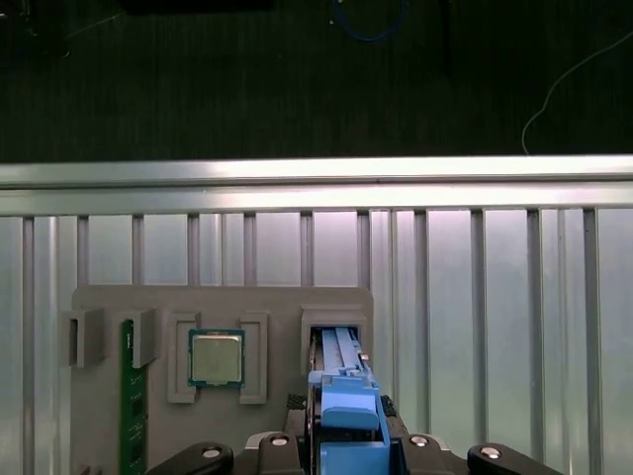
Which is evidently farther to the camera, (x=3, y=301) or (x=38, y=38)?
(x=38, y=38)

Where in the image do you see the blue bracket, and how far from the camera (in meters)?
[345, 404], 0.117 meters

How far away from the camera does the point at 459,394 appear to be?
0.270 meters

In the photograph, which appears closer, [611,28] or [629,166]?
[629,166]

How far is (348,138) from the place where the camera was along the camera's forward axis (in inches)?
41.95

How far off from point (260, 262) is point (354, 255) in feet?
0.215

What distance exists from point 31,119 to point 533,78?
141.2 centimetres

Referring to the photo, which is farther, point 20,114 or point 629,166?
point 20,114

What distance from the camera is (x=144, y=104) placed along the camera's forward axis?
3.547 ft

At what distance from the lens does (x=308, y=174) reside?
0.892ft

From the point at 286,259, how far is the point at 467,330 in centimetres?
13.5

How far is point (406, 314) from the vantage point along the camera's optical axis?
27.2 cm

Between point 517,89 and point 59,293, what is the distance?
118.1cm

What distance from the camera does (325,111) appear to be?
106.9cm

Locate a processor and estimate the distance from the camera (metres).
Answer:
(217, 359), 0.252 metres

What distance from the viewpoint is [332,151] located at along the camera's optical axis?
3.492 feet

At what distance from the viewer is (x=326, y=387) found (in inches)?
5.05

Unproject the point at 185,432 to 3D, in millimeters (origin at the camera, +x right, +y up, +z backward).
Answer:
(-89, -130, -264)

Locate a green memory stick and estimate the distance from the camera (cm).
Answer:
(128, 395), 24.3 cm

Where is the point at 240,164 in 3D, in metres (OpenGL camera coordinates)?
(-0.053, 0.054, -0.273)
